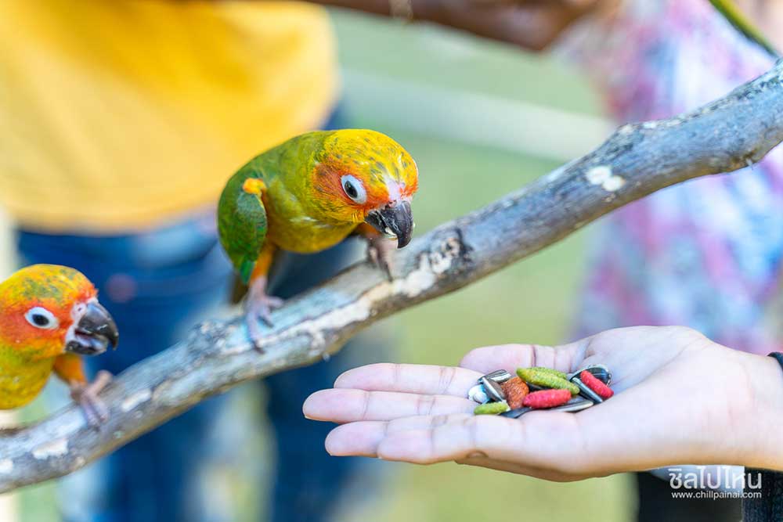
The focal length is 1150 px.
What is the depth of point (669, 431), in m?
0.415
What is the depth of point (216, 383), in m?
0.484
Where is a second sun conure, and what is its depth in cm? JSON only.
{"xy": [315, 204], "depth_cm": 47.7}
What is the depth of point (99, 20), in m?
0.610
